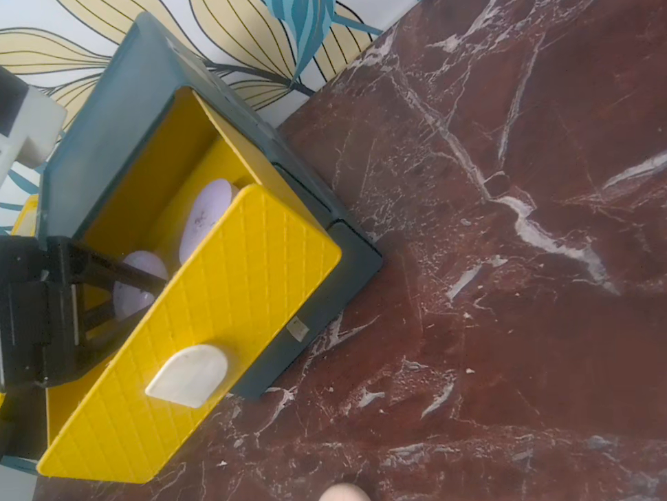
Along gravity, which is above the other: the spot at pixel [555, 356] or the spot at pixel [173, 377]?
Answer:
the spot at pixel [173, 377]
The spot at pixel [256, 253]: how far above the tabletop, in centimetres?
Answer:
18.8 cm
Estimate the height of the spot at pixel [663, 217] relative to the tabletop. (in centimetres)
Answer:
0.0 cm
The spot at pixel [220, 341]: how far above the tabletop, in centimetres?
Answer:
17.0 cm
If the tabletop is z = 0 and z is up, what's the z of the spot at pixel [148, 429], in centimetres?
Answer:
16.9 cm
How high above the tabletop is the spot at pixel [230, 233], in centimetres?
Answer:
20.5 cm
